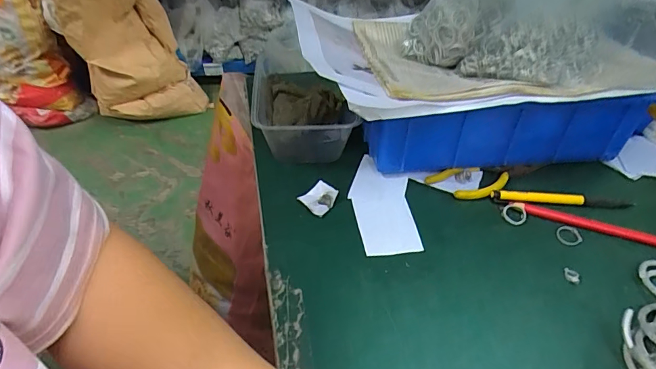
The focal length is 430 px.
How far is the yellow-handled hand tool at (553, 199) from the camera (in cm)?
42.1
